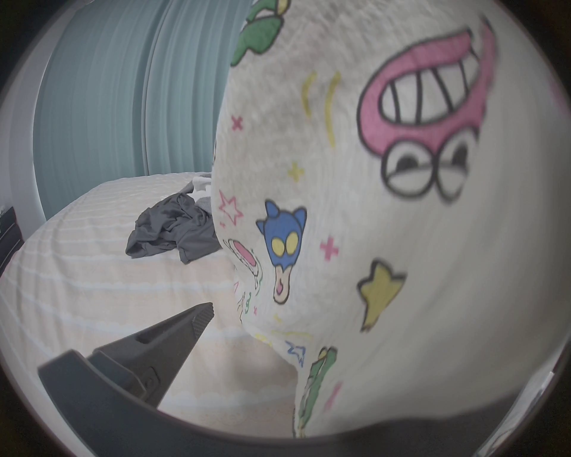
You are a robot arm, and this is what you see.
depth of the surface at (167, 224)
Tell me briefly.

About 25.7 cm from the camera.

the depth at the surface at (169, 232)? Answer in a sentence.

It's 25.4 cm away.

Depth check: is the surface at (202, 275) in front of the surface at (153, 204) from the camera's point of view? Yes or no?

yes

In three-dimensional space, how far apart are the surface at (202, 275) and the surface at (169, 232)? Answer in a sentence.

It's about 11.5 cm.

